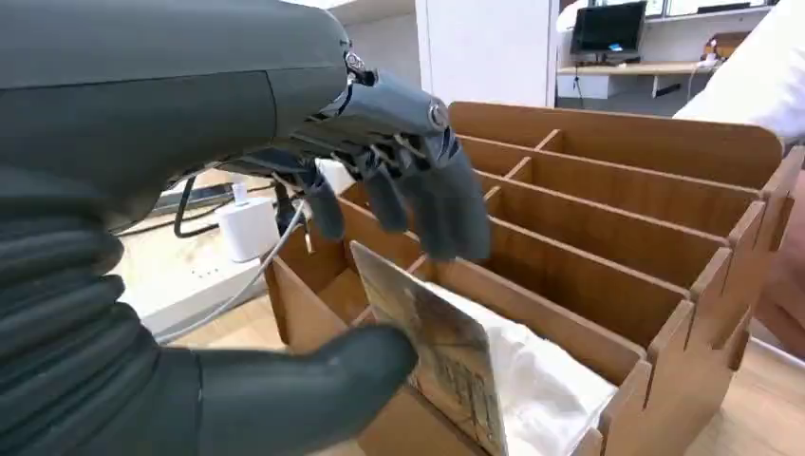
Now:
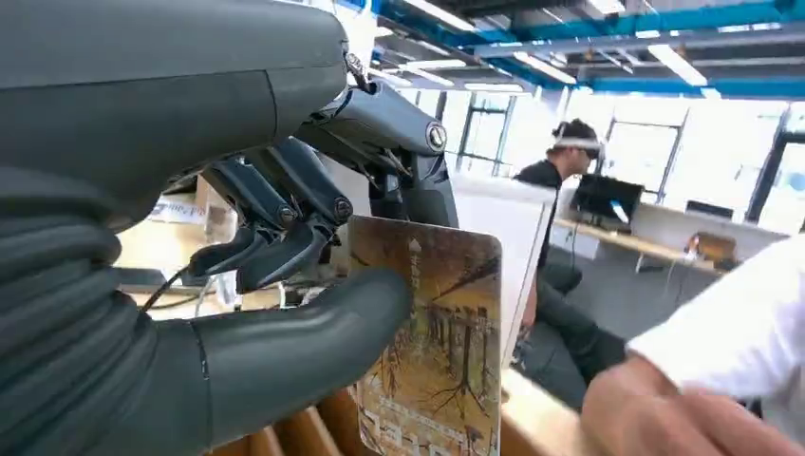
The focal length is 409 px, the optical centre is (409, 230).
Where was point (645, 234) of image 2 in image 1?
[656, 56]
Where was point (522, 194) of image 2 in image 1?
out of view
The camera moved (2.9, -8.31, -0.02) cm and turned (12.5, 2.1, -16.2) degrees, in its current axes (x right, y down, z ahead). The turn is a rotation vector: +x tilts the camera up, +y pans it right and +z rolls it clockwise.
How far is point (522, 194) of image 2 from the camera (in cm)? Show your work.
In image 1: out of view, so can't triangulate
Depth ≈ 46.2 cm
